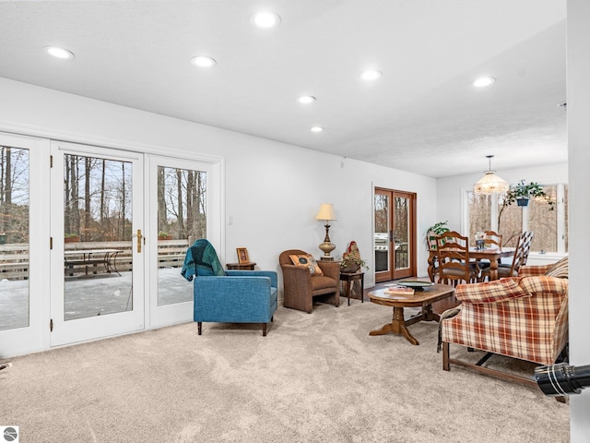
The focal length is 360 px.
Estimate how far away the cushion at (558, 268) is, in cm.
265.2
